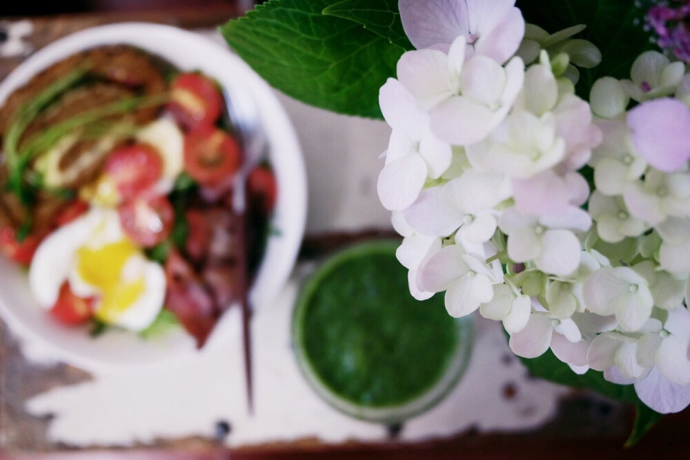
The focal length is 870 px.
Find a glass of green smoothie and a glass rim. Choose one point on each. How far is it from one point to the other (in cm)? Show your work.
Glass of green smoothie: at (376, 337), depth ≈ 39.8 cm
Glass rim: at (377, 411), depth ≈ 39.6 cm
Offset across the image ≈ 3.3 cm
Depth offset = 39.8 − 39.6 = 0.2 cm
Total distance = √(offset across the image² + depth offset²) = √(3.3² + 0.2²) = 3.3 cm
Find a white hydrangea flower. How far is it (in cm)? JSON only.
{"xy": [408, 149], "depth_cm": 23.2}
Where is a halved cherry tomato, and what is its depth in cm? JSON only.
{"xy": [210, 155], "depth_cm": 39.5}
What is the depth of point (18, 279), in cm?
39.0
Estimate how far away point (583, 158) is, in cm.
21.8
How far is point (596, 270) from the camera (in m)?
0.227
